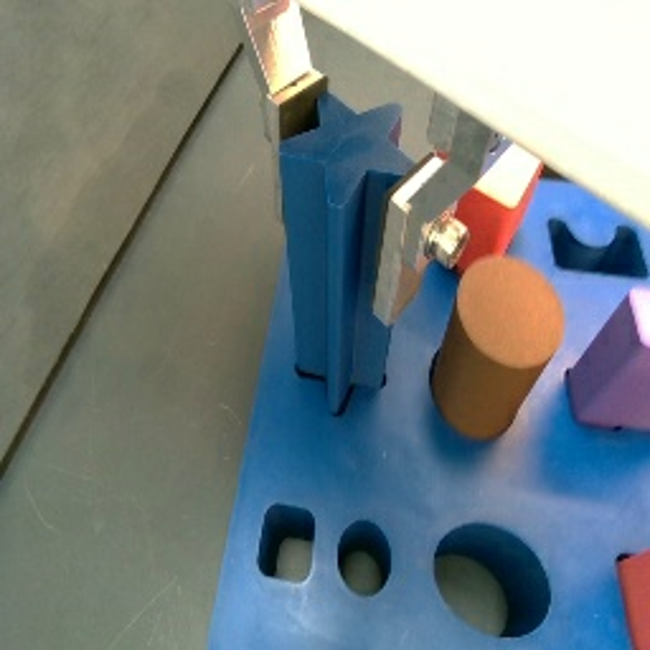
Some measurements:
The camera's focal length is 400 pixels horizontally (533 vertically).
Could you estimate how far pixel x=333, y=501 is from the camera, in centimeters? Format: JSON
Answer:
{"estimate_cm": 17.6}
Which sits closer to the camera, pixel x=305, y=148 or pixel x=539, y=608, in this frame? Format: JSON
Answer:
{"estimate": "pixel x=305, y=148"}
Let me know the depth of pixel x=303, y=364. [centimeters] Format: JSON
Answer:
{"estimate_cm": 19.0}
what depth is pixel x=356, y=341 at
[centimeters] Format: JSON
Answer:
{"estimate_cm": 17.6}
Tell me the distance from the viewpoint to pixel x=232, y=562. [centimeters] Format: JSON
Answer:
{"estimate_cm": 16.7}
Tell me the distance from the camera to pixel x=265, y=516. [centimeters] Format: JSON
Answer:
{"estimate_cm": 17.6}
